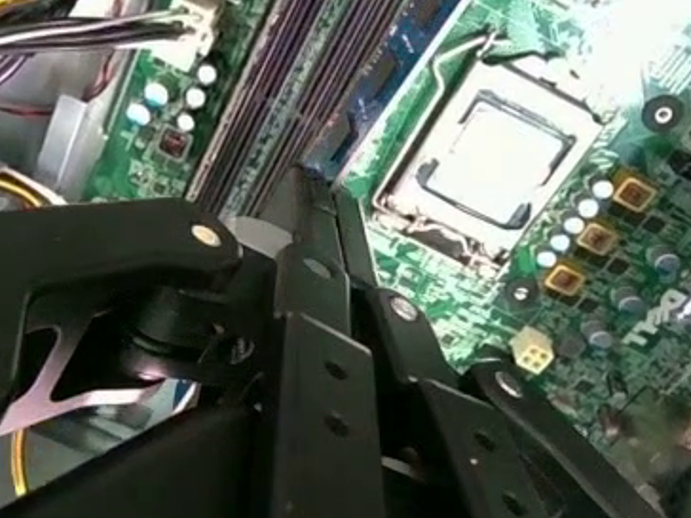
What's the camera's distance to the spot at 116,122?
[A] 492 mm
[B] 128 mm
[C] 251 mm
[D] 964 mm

C

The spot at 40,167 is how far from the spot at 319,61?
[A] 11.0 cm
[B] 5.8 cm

A

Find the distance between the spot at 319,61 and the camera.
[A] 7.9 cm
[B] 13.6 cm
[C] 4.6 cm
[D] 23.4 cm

D

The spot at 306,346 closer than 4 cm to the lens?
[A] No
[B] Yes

A

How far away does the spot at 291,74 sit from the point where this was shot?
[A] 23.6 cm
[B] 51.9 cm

A

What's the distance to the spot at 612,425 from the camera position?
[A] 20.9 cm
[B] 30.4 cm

B

